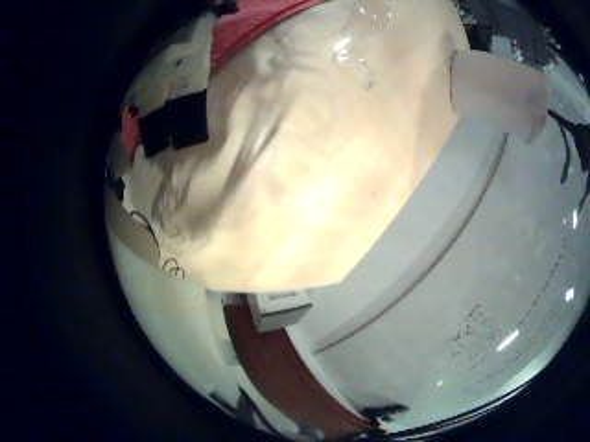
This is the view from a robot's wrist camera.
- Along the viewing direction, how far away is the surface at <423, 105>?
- Maybe 0.189 meters.
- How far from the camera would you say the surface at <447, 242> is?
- The surface at <447, 242> sits about 0.598 meters away.
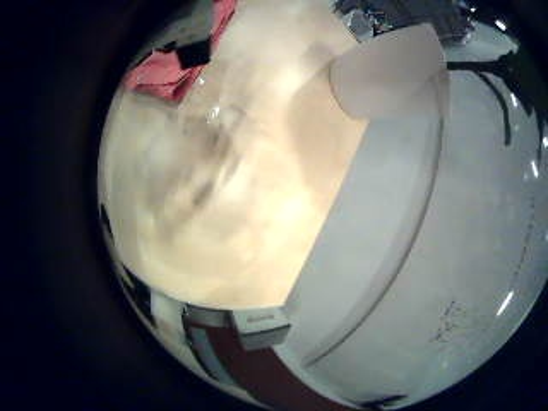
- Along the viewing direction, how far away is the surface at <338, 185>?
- Maybe 0.305 meters.
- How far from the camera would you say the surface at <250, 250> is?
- The surface at <250, 250> sits about 0.192 meters away.
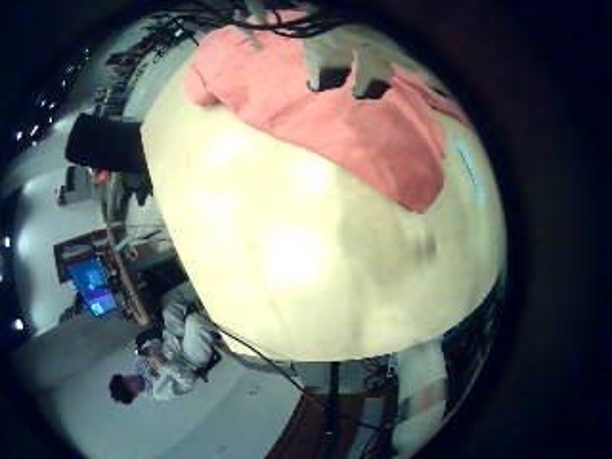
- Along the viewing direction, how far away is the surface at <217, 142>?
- Maybe 0.180 meters.
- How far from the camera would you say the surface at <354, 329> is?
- The surface at <354, 329> sits about 0.156 meters away.
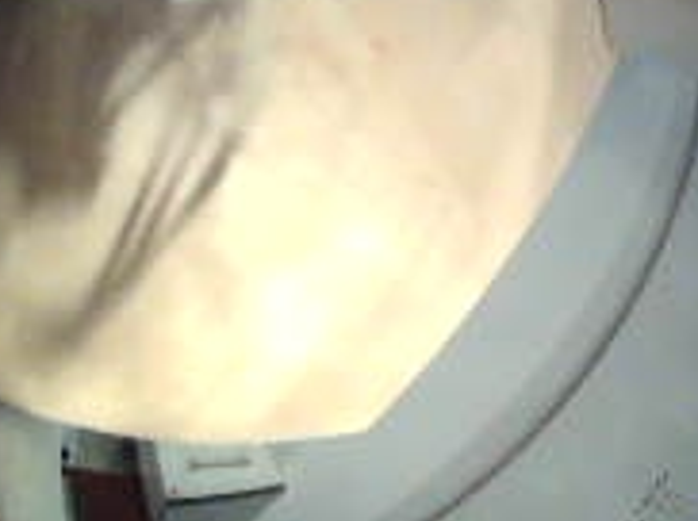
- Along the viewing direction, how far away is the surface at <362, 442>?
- Maybe 0.807 meters.
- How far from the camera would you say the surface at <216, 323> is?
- The surface at <216, 323> sits about 0.138 meters away.
